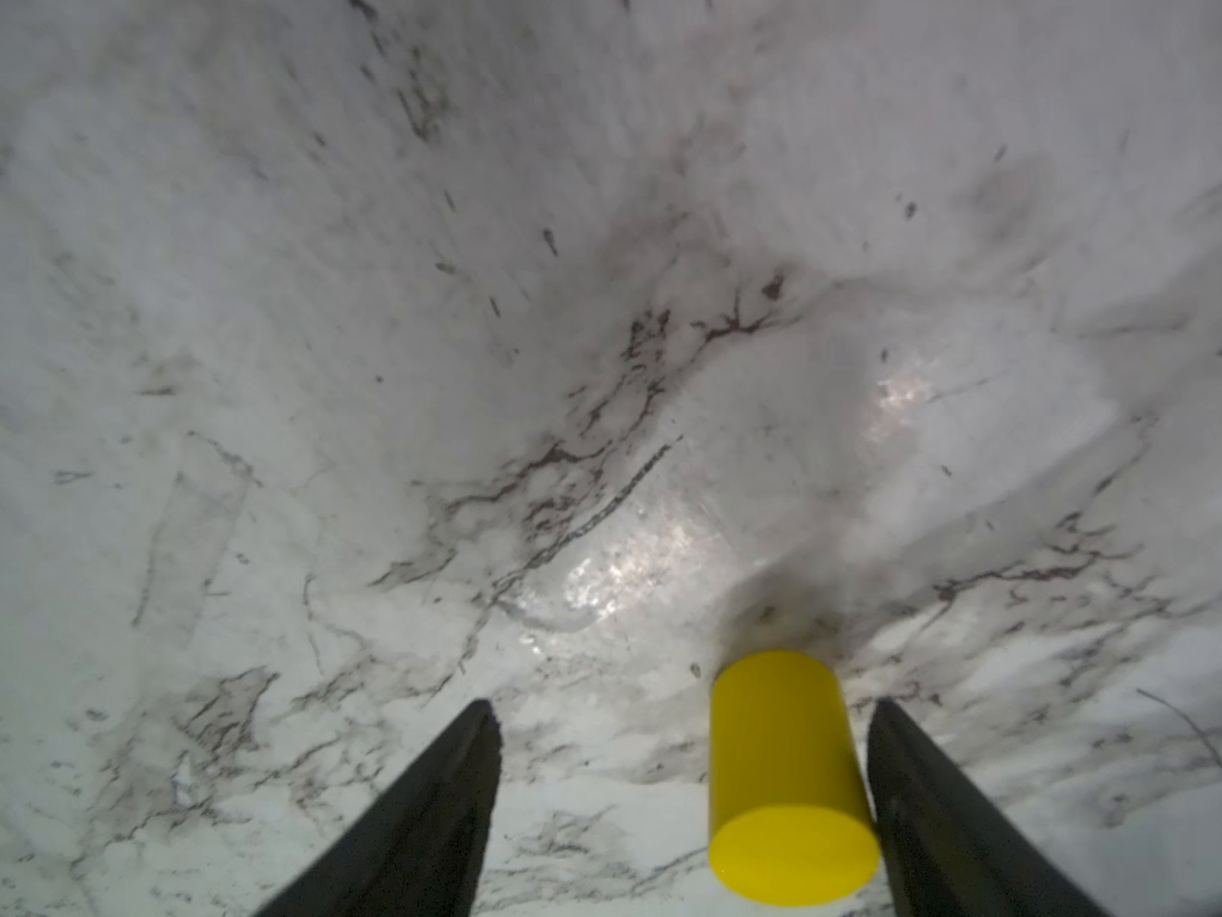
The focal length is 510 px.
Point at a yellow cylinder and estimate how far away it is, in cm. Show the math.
Pixel: (792, 848)
Endpoints: (710, 779), (861, 779)
Apparent size = 861 − 710 = 151 px
Real size ≈ 2.7 cm
Distance = focal length × real size ÷ apparent size = 510 × 2.7 ÷ 151 = 9.1 cm
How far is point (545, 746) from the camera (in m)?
0.126
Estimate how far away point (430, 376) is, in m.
0.088
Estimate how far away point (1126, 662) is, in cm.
10.7
